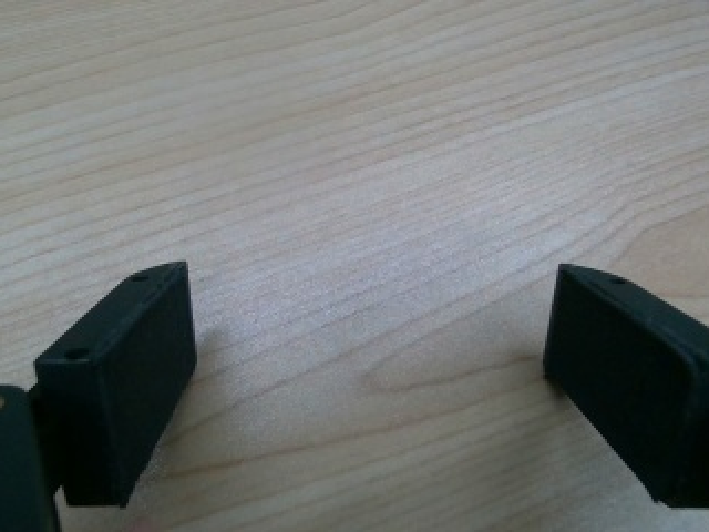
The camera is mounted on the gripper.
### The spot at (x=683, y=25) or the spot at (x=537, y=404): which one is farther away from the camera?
spot at (x=683, y=25)

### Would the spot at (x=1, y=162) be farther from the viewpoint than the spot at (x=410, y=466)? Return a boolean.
true

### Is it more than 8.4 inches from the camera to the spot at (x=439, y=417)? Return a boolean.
false

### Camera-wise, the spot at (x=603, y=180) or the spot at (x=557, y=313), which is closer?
spot at (x=557, y=313)

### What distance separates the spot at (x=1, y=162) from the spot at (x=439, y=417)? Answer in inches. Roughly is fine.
5

